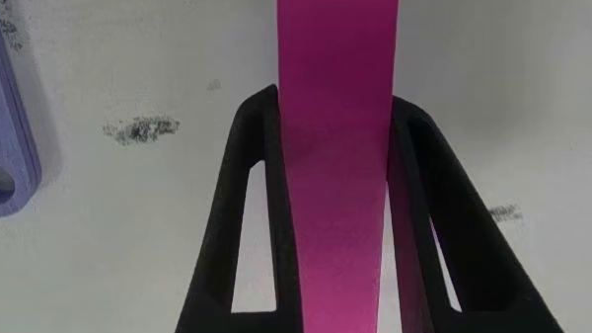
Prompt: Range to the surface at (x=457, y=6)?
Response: 0.140 meters.

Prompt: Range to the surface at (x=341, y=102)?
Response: 0.110 meters.

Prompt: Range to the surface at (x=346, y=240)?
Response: 0.122 meters.

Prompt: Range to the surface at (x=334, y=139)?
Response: 0.113 meters.

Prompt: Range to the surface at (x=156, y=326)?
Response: 0.168 meters.

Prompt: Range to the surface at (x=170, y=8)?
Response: 0.136 meters.

